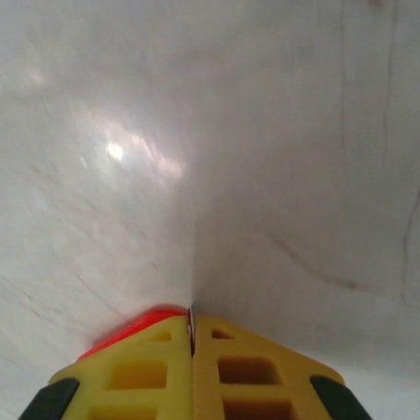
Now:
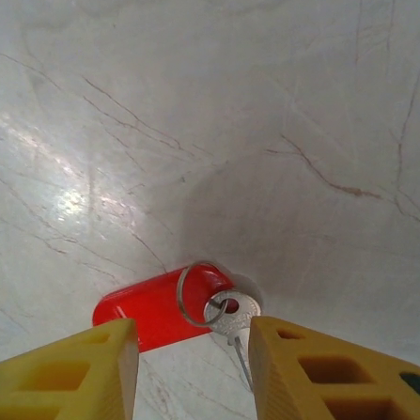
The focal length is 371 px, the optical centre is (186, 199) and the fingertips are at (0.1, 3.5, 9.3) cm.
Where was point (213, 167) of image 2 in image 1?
[183, 254]
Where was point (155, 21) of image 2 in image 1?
[89, 105]
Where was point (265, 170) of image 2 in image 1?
[241, 258]
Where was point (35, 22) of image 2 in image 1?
out of view
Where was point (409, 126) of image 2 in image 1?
[416, 220]
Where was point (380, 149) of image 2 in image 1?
[379, 242]
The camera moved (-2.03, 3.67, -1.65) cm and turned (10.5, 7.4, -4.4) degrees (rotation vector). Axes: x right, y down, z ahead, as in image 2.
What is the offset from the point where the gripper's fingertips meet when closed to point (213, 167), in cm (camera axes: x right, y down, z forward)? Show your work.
Same point in image 1: (183, 254)
Lens distortion: small
With the camera's turn undone = (183, 254) rotated by (-10.5, -7.4, 4.4) degrees = (126, 325)
Parallax in y = 325 − 167 = 158 px
Pixels from centre = 325 − 199 = 126 px
Depth = (focal length × move down − pixels from centre × move ahead) / parallax = (371 × 3.67 − 126 × (-1.65)) / 158 = (1361.57 − (-207.9)) / 158 = 1569.47 / 158 = 9.9 cm
Right of the camera = (x − centre x) × depth / focal length = (213 − 186) × 9.9 / 371 = 0.7 cm
Down from the camera = (y − centre y) × depth / focal length = (167 − 199) × 9.9 / 371 = -0.9 cm
Offset = (right, down, depth) − fingertips = (0.7, -0.9, 9.9) − (0.1, 3.5, 9.3) = (0.6, -4.4, 0.6) cm
Would closing now pinch that exact spot? no
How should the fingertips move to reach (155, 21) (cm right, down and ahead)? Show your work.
Same point in image 1: (89, 105)
Lens distortion: small
With the camera's turn undone = (89, 105) rotated by (-10.5, -7.4, 4.4) degrees = (45, 164)
Parallax in y = 164 − 21 = 143 px
Pixels from centre = 164 − 199 = -35 px
Depth = (focal length × move down − pixels from centre × move ahead) / parallax = (371 × 3.67 − (-35) × (-1.65)) / 143 = (1361.57 − 57.75) / 143 = 1303.82 / 143 = 9.1 cm
Right of the camera = (x − centre x) × depth / focal length = (155 − 186) × 9.1 / 371 = -0.8 cm
Down from the camera = (y − centre y) × depth / focal length = (21 − 199) × 9.1 / 371 = -4.4 cm
Offset = (right, down, depth) − fingertips = (-0.8, -4.4, 9.1) − (0.1, 3.5, 9.3) = (-0.9, -7.9, -0.2) cm
Would closing now pinch that exact spot? no
